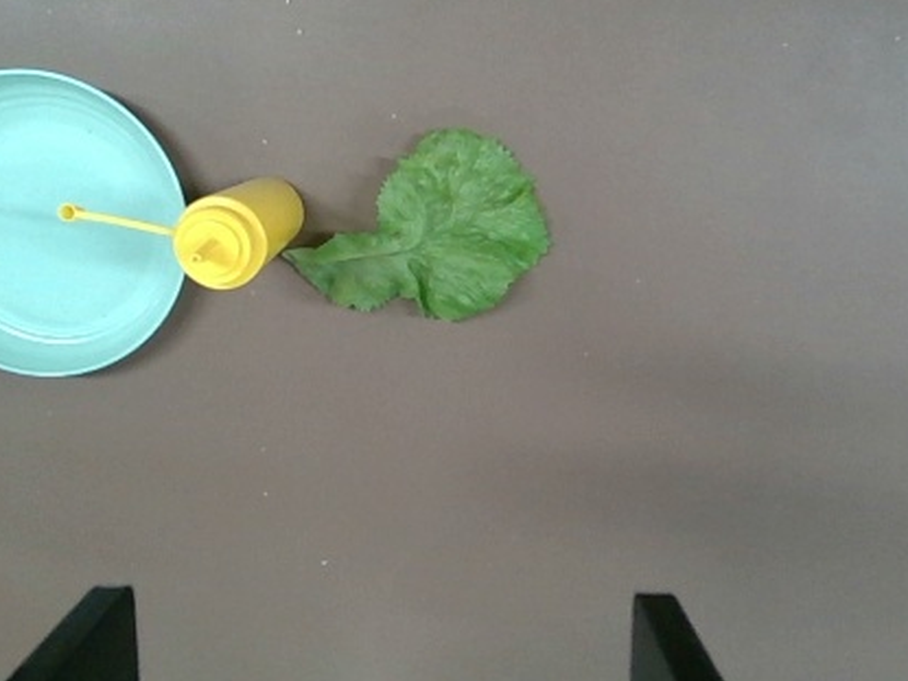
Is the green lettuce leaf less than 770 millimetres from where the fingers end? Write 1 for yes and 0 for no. 1
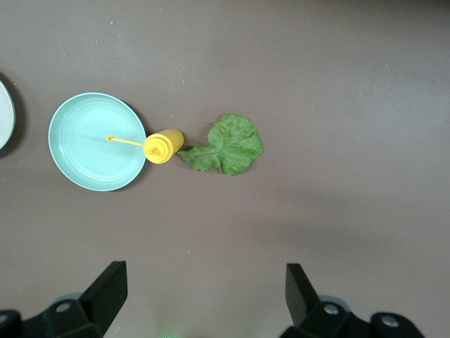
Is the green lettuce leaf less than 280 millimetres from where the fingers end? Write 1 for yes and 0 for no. 0
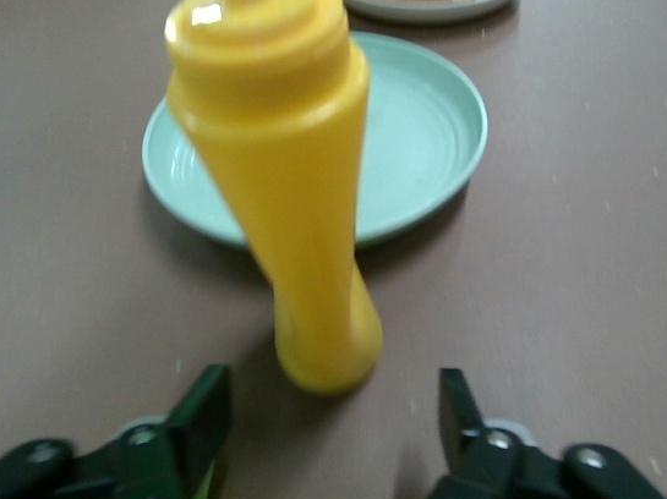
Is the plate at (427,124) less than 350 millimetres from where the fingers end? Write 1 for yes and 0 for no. 1
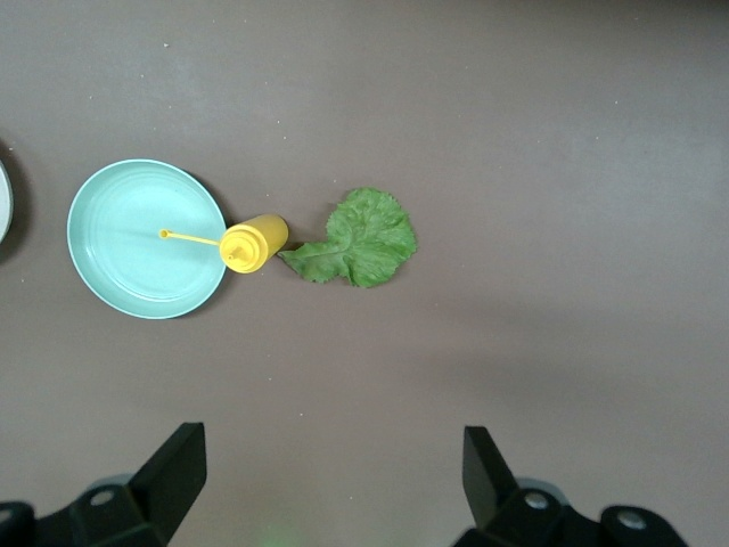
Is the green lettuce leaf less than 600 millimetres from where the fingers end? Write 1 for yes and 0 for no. 1
